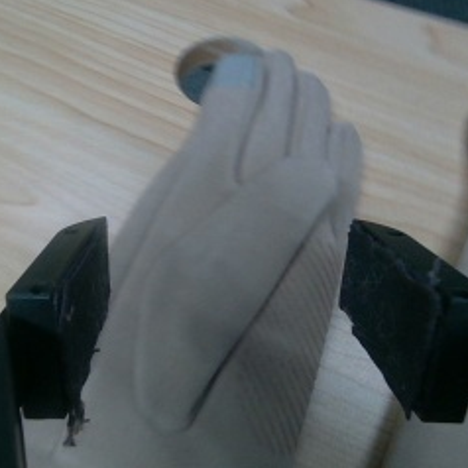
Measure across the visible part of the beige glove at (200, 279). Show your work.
Real size: about 8.6 cm
Edge pixels: (116, 239), (324, 338)
Size in pixels = sqrt((324 - 116)^2 + (338 - 239)^2) = 230 px
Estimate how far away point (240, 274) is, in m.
0.158
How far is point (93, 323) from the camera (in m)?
0.088
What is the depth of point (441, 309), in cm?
6.6
